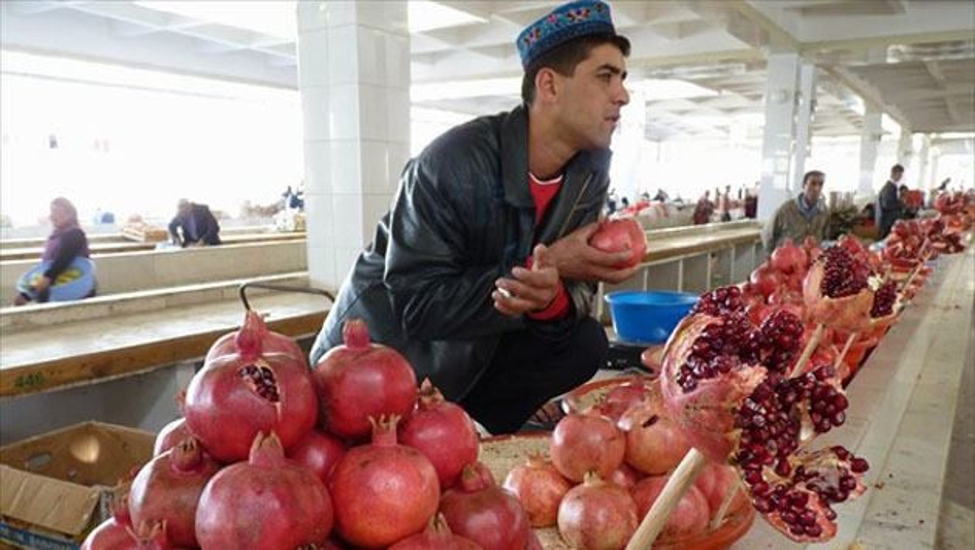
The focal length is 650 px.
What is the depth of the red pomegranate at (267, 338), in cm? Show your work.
Opposite edges: (204, 358), (306, 358)
Real span ≈ 13.8 cm
Apparent span = 306 - 204 = 102 px
Depth = focal length × real span / apparent span = 650 × 13.8 / 102 = 87.9 cm
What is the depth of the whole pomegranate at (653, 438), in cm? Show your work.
Opposite edges: (624, 412), (672, 471)
Real span ≈ 14.4 cm
Apparent span = √((672 - 624)² + (471 - 412)²) = 76 px
Depth = focal length × real span / apparent span = 650 × 14.4 / 76 = 123.2 cm
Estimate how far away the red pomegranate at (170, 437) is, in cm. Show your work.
Opposite edges: (153, 455), (192, 434)
Real span ≈ 5.6 cm
Apparent span = √((192 - 153)² + (455 - 434)²) = 44 px
Depth = focal length × real span / apparent span = 650 × 5.6 / 44 = 82.7 cm
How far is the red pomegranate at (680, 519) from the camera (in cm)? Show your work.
Opposite edges: (637, 508), (709, 508)
Real span ≈ 12.2 cm
Apparent span = 709 - 637 = 72 px
Depth = focal length × real span / apparent span = 650 × 12.2 / 72 = 110.1 cm
